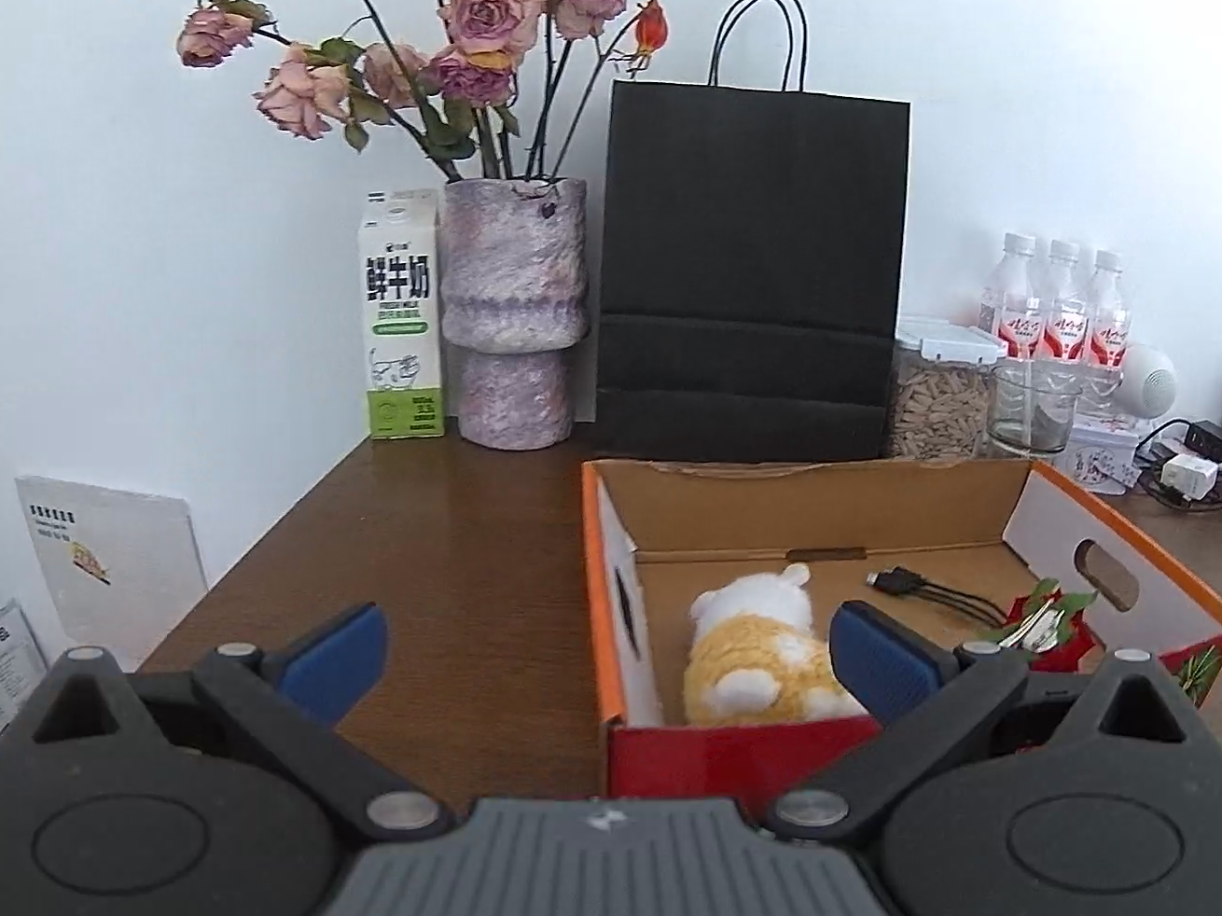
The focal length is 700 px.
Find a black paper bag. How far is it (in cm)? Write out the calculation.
Pixel: (752, 213)
Opposite edges: (602, 265), (899, 283)
Apparent span = sqrt((899 - 602)**2 + (283 - 265)**2) = 298 px
Actual span ~ 24.9 cm
Depth = focal length * actual span / apparent span = 700 * 24.9 / 298 = 58.5 cm
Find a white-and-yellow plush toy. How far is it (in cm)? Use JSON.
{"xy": [756, 667], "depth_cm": 26.5}
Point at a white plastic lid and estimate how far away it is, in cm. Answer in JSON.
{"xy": [933, 339], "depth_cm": 56.1}
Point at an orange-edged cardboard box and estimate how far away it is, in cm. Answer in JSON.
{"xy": [669, 533], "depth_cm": 44.3}
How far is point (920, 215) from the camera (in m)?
0.63
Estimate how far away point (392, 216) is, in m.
0.59
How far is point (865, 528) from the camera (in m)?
0.45
